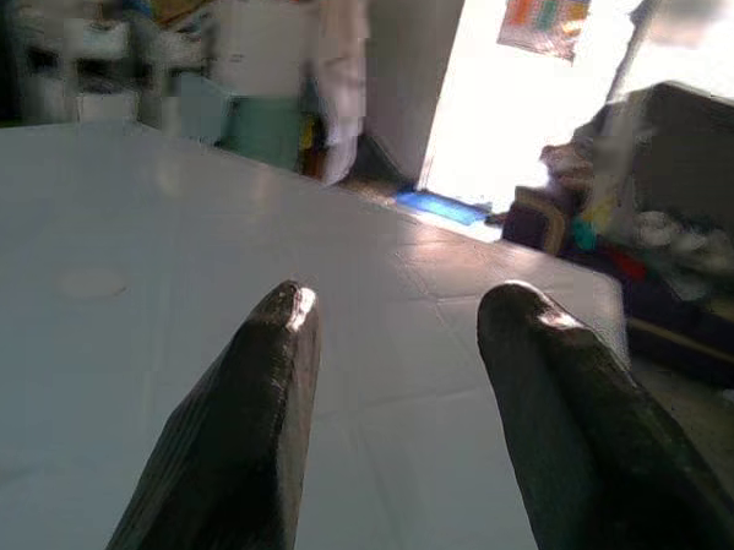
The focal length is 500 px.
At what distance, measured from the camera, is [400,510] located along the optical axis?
0.248m

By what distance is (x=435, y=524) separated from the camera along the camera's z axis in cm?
24.6

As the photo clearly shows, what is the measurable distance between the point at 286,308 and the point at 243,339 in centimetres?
1.3

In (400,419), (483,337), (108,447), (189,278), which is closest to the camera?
(483,337)

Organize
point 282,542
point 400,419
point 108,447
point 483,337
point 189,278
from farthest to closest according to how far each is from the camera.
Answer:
point 189,278 → point 400,419 → point 108,447 → point 483,337 → point 282,542

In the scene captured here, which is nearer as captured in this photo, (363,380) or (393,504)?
(393,504)

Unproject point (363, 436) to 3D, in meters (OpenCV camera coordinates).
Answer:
(-0.003, 0.092, 0.286)

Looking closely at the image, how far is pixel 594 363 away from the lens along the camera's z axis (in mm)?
70

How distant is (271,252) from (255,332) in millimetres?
406

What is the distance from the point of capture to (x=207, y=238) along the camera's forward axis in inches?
18.53

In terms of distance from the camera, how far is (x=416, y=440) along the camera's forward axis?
0.962 feet

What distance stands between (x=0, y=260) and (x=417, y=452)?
13.06 inches

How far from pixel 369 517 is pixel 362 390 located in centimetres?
9.2

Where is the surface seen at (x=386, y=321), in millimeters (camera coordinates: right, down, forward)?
(15, 37, 404)

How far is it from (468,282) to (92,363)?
0.341 m

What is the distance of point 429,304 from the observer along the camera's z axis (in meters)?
0.444

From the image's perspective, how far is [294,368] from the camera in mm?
71

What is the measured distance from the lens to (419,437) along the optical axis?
29.6 centimetres

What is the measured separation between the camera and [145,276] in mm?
389

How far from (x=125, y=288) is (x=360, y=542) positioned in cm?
25.1

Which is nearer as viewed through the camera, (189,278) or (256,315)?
(256,315)

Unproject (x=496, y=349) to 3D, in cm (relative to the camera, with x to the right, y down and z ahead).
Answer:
(2.4, 1.4, 9.4)

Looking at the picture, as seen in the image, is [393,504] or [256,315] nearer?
[256,315]
